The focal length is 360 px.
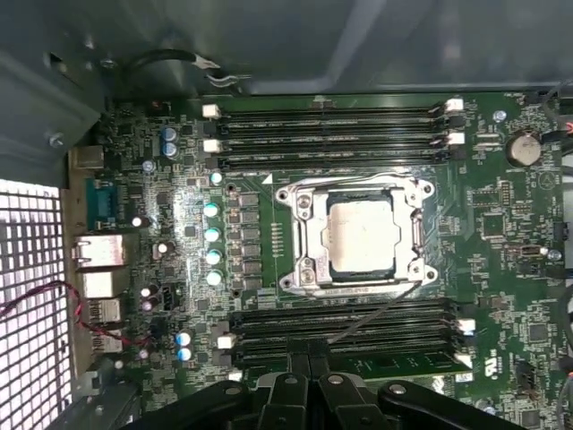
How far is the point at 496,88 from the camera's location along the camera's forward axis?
0.232 m

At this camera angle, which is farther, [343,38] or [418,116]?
[418,116]

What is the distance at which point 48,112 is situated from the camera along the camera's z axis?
139mm

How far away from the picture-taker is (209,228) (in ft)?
0.712

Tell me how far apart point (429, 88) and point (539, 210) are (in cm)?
11.3

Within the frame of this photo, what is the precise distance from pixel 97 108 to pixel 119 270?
90mm

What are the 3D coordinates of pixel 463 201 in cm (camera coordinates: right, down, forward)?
(11.9, -1.3, 23.5)

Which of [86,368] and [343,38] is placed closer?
[343,38]

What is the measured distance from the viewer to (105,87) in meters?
0.178

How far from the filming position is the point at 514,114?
0.778ft

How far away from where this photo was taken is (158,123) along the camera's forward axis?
222 mm

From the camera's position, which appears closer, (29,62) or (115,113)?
(29,62)

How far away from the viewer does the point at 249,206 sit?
0.224 m

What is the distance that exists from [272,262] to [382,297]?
75mm

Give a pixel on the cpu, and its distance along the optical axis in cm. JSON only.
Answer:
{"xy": [363, 235], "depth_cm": 22.3}

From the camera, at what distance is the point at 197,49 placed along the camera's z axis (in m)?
0.170

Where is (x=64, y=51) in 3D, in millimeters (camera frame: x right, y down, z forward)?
(-87, -66, 138)

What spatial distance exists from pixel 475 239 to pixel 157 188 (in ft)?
0.692
